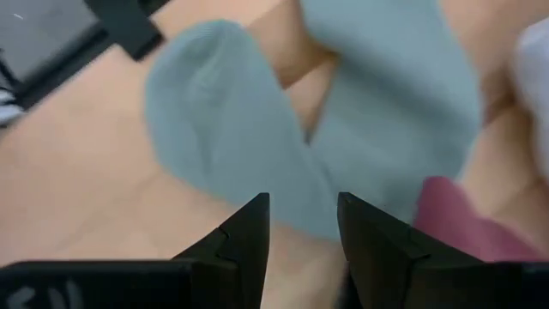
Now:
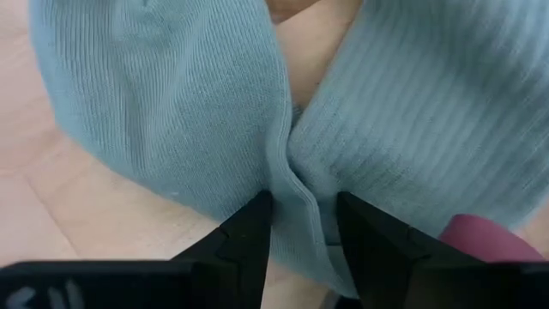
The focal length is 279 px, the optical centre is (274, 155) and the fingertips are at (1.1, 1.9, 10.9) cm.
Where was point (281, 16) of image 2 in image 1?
[287, 85]
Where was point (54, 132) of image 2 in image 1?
[157, 173]
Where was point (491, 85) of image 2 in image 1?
[428, 112]
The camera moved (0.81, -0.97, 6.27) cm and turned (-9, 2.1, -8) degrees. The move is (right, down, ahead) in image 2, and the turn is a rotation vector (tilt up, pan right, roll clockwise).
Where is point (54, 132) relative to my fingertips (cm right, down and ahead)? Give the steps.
Match in image 1: (157, 173)
Lens distortion: small
Corrected for the turn = (157, 173) rotated by (9, -2.1, 8) degrees = (146, 112)
Parallax in x = 146 - 54 = 92 px
Pixels from centre = 146 - 274 = -128 px
Depth = (focal length * move right - pixels from centre * move ahead) / parallax = (279 * 0.81 - (-128) * 6.27) / 92 = (225.99 - (-802.56)) / 92 = 1028.55 / 92 = 11.2 cm
Right of the camera: about -9.0 cm
Down from the camera: about -1.0 cm
Offset = (right, down, depth) - fingertips = (-9.0, -1.0, 11.2) - (1.1, 1.9, 10.9) = (-10.1, -2.9, 0.3) cm
If I closed now, would that point be between the fingertips? no
